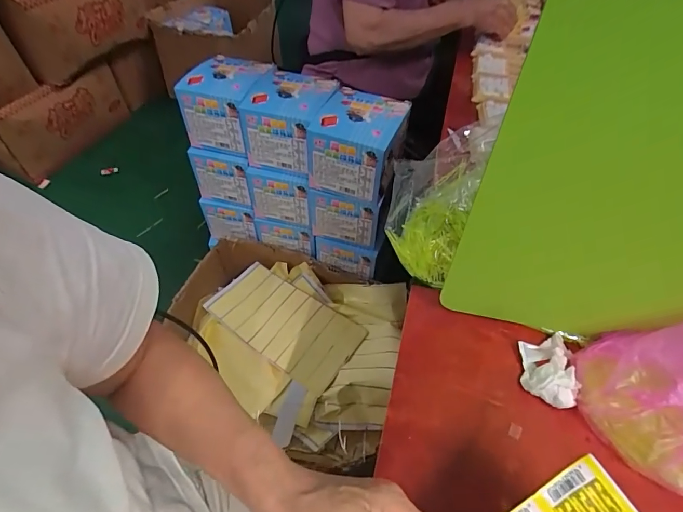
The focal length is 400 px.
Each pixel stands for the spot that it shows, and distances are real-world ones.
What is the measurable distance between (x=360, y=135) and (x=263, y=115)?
0.195 meters

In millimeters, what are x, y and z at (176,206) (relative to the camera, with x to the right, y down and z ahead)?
(-649, -195, 1595)

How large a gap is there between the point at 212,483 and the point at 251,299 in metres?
0.553

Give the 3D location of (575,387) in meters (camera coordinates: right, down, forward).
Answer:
(0.217, 0.122, 0.370)

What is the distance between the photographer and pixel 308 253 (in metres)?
0.982

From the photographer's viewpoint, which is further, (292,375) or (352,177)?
(292,375)

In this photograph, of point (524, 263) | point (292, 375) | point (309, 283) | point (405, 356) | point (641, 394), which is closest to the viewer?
point (641, 394)

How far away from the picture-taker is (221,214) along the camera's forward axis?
1.002m

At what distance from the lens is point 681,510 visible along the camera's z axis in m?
0.321

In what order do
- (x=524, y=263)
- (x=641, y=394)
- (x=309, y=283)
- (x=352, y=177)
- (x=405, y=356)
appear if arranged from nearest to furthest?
(x=641, y=394) → (x=405, y=356) → (x=524, y=263) → (x=352, y=177) → (x=309, y=283)

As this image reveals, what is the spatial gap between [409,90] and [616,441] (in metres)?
0.927

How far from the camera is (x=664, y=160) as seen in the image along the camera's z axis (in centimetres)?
51.8

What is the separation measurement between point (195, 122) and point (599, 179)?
0.745m

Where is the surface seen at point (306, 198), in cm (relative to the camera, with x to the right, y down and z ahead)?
(-7.5, -12.2, 85.3)

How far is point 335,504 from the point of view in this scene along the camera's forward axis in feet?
0.827

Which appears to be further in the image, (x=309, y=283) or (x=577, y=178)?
(x=309, y=283)

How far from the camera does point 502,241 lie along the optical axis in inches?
25.42

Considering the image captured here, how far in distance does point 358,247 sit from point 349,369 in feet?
0.857

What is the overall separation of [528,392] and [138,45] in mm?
1944

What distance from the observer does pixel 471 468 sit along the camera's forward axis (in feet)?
1.167

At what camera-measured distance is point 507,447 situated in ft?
1.187

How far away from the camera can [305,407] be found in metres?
0.813

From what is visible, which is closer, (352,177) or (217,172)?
(352,177)
